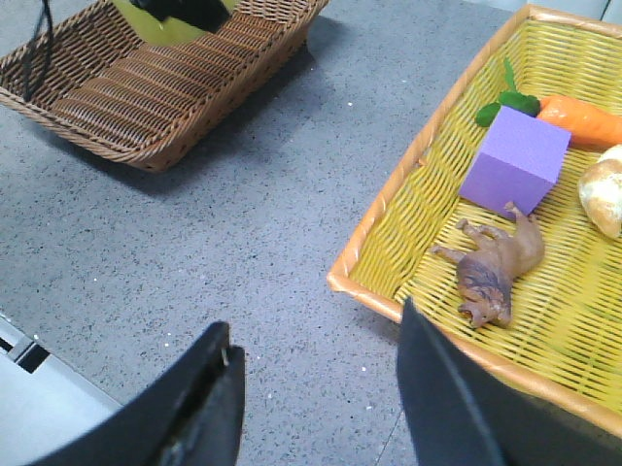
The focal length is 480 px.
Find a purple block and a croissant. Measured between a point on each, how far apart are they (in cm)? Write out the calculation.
Purple block: pixel (519, 159), depth ≈ 37.4 cm
Croissant: pixel (601, 180), depth ≈ 39.0 cm
Difference across the image ≈ 7.4 cm
Depth difference = 39.0 - 37.4 = 1.6 cm
Straight-line distance = √(difference across the image² + depth difference²) = √(7.4² + 1.6²) = 7.6 cm
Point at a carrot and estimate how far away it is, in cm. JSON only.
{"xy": [595, 128], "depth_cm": 43.3}
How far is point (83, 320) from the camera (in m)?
0.388
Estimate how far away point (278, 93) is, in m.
0.551
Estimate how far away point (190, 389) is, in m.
0.082
